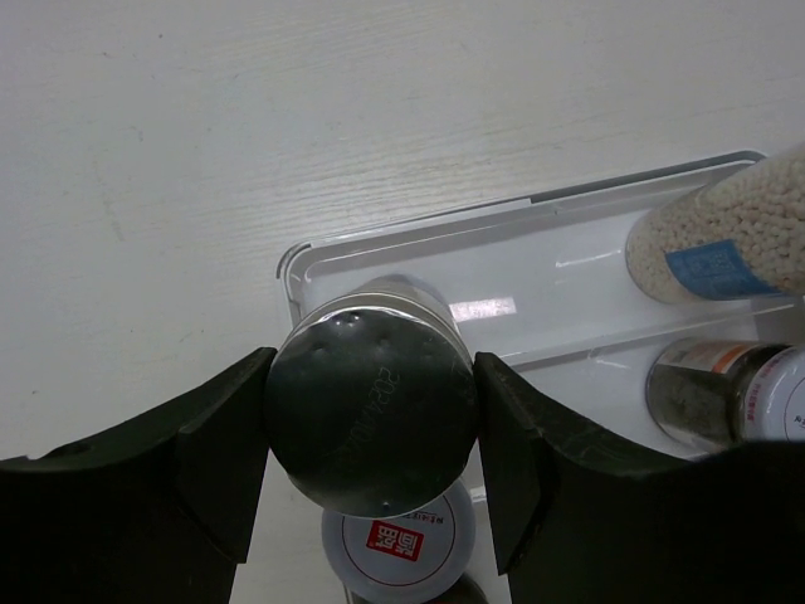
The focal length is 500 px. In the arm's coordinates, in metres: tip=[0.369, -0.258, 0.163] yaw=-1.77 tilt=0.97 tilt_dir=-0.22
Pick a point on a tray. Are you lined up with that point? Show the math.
Tray: pixel (530, 273)
Going straight down, the gripper lands at: (375, 362)
Gap right in the image ≈ 0.089 m
Gap up in the image ≈ 0.049 m
Image right, in the arm's axes = (cos(yaw), sin(yaw)) = (cos(-1.77), sin(-1.77)) = (-0.198, -0.980)
Image up, in the arm's axes = (-sin(yaw), cos(yaw)) = (0.980, -0.198)
Move = gap right × image right + gap up × image up = 0.089 × (-0.198, -0.980) + 0.049 × (0.980, -0.198) = (0.030, -0.097) m
New position = tip + move = (0.369, -0.258) + (0.030, -0.097) = (0.399, -0.355) m
Distance to move = √(0.030² + (-0.097)²) = 0.102 m
Lined up (within 0.02 m)? 0.102 ≥ 0.02, so no
